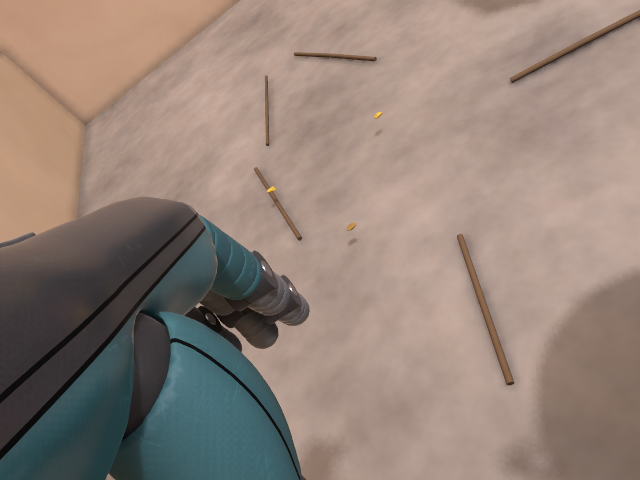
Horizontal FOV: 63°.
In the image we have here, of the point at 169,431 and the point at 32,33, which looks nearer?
the point at 169,431

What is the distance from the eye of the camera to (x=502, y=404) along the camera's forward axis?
58.2 centimetres

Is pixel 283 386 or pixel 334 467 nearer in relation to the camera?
pixel 334 467

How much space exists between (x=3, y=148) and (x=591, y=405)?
1509mm

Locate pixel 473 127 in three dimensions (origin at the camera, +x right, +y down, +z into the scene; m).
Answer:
(0.256, -0.188, 0.866)

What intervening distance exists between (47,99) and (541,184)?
69.49 inches

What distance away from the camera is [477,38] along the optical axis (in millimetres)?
1004

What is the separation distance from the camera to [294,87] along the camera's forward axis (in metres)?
1.284

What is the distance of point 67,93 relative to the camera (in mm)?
1916

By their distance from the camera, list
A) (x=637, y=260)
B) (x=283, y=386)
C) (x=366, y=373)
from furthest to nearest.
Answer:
(x=283, y=386)
(x=366, y=373)
(x=637, y=260)

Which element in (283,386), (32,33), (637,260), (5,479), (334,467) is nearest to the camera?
(5,479)

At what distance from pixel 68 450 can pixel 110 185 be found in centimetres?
159.9

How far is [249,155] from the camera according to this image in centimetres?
120.6

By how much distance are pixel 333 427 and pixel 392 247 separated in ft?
0.928

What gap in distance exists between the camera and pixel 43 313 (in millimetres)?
68

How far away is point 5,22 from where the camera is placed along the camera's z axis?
1727 mm

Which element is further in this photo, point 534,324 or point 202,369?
point 534,324

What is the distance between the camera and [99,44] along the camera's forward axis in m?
1.851

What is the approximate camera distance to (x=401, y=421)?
2.077 feet

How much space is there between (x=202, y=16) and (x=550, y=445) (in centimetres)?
183.6

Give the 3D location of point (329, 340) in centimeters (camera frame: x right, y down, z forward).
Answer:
(1.4, 14.8, 76.5)

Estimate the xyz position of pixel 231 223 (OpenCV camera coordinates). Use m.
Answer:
(-0.184, -0.034, 1.081)

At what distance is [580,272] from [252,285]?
1.851 ft
